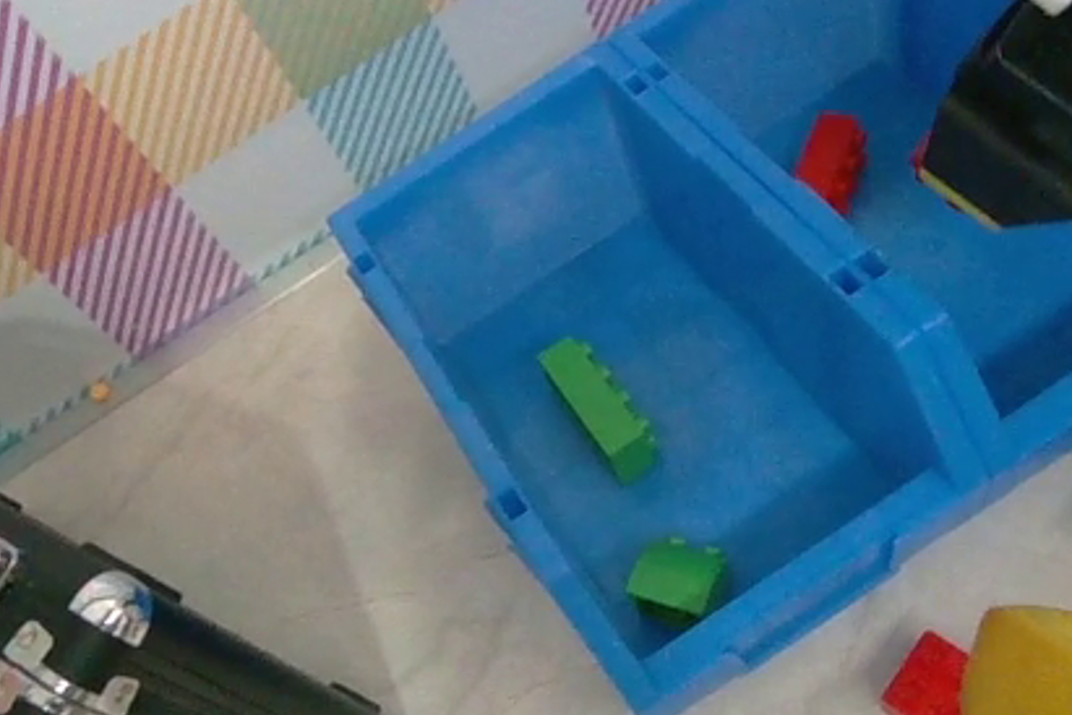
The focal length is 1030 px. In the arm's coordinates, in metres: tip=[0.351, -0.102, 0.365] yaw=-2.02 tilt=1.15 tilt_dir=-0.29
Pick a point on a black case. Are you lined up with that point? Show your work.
Black case: at (14, 695)
Spot straight below the gripper: below the image
Gap right in the image ≈ -0.165 m
Gap up in the image ≈ 0.049 m
Image right, in the arm's axes = (cos(yaw), sin(yaw)) = (cos(-2.02), sin(-2.02)) = (-0.434, -0.901)
Image up, in the arm's axes = (-sin(yaw), cos(yaw)) = (0.901, -0.434)
Move = gap right × image right + gap up × image up = -0.165 × (-0.434, -0.901) + 0.049 × (0.901, -0.434) = (0.116, 0.127) m
Goal = tip + move = (0.351, -0.102) + (0.116, 0.127) = (0.467, 0.025) m
Length of the move = √(0.116² + 0.127²) = 0.172 m
Lined up (within 0.02 m)? 0.172 ≥ 0.02, so no
